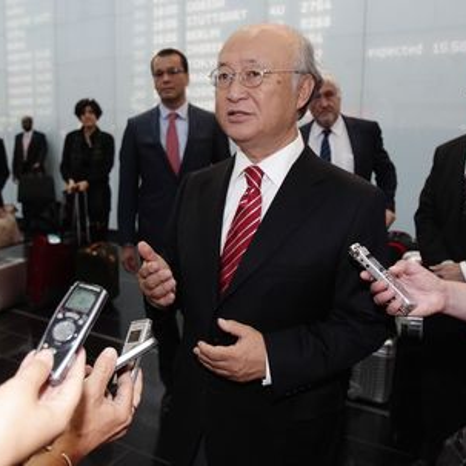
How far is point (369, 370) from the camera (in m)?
3.037
